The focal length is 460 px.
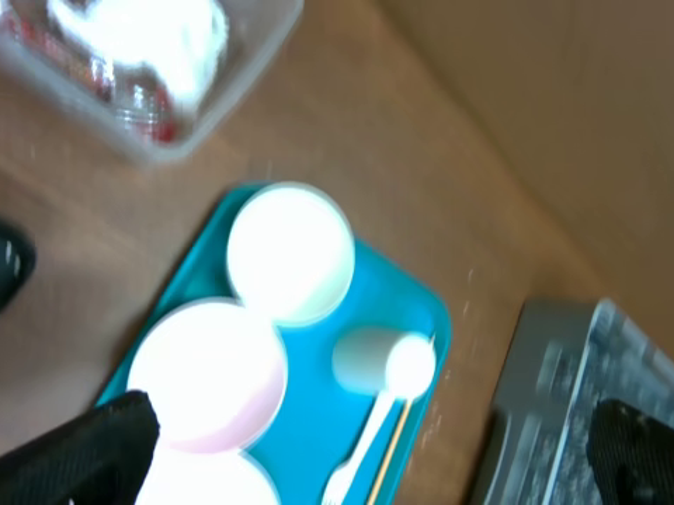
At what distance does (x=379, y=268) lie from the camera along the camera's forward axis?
0.49 metres

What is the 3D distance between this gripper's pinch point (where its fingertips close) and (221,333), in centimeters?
28.5

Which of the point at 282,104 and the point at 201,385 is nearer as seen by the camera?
the point at 201,385

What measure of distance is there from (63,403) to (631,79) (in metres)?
0.58

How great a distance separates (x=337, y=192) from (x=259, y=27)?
0.556 ft

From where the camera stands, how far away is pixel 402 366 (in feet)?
1.30

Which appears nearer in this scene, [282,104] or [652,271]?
[282,104]

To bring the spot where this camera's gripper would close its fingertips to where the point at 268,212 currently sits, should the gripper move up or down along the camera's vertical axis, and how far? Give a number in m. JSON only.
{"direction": "up", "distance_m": 0.067}

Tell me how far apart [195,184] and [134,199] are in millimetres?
52

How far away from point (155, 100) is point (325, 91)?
17.8 cm

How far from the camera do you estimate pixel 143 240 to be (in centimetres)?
38.5

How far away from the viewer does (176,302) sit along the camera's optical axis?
388 millimetres

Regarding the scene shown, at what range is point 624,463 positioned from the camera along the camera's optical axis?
0.08m

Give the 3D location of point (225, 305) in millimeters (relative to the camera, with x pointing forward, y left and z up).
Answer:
(364, 86, -41)

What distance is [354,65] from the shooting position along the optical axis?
503 millimetres

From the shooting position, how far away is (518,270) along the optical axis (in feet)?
2.05

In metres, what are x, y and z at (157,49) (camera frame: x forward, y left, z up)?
(0.373, 0.141, 0.161)

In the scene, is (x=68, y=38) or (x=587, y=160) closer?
(x=68, y=38)

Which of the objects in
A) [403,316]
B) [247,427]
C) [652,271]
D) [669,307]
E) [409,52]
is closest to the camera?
[247,427]

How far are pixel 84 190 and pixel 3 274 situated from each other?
0.08 meters

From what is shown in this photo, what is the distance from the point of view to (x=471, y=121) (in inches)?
23.27

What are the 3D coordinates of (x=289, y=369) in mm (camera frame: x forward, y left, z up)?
(438, 44, -112)

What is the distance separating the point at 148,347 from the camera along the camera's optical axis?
33.5cm

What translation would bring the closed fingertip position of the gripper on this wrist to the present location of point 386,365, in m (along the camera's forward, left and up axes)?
(0.300, -0.037, -0.065)

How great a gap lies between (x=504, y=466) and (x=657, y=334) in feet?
1.56

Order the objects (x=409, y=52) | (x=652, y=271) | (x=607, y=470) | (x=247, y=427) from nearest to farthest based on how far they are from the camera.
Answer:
(x=607, y=470)
(x=247, y=427)
(x=409, y=52)
(x=652, y=271)

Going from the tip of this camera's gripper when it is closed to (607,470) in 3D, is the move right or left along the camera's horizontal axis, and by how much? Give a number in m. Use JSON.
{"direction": "right", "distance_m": 0.046}
